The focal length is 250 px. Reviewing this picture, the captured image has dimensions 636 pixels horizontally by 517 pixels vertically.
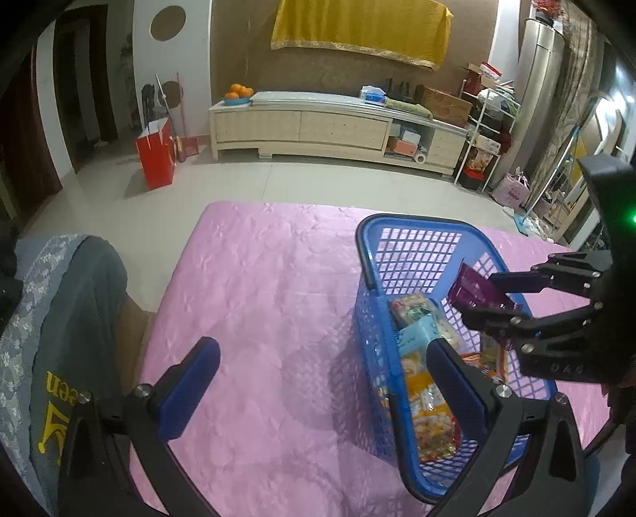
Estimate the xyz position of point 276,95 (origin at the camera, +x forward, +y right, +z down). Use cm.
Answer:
(120.1, -27.6, -104.1)

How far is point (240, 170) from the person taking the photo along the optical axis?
132.2 centimetres

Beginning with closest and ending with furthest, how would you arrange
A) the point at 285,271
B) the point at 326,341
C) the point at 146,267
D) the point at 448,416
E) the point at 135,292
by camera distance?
the point at 448,416 < the point at 326,341 < the point at 285,271 < the point at 135,292 < the point at 146,267

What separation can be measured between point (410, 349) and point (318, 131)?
4.616ft

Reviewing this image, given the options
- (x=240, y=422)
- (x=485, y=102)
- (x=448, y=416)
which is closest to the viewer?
(x=448, y=416)

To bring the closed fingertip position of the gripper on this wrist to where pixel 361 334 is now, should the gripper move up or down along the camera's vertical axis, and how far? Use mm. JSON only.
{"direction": "down", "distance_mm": 42}

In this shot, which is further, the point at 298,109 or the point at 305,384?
the point at 298,109

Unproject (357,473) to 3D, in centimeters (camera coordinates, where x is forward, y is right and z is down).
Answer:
(18.0, 3.6, 21.1)

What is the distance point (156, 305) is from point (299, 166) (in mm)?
1104

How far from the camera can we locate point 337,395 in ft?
0.784

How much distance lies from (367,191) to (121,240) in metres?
1.336

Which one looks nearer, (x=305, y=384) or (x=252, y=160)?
(x=305, y=384)

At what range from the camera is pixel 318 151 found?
1.406 metres

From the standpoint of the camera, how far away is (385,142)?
137.1 centimetres

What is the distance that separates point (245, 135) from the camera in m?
1.279

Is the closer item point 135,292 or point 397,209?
point 135,292

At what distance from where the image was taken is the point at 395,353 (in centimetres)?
15.1

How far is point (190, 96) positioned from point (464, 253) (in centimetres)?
192.5

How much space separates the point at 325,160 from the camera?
147.7 cm

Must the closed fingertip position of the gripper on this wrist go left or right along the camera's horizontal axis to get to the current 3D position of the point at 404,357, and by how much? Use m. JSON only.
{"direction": "right", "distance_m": 0.080}

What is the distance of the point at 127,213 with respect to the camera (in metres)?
1.017

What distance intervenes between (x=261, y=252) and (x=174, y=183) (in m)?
1.252

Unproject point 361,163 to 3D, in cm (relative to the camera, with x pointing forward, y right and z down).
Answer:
(151.0, 25.9, -69.0)

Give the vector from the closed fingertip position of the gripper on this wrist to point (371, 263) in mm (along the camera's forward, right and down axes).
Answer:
(68, 41, -38)

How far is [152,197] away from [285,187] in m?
0.785

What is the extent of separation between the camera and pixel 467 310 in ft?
0.481

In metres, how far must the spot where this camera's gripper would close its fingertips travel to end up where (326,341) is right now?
0.160
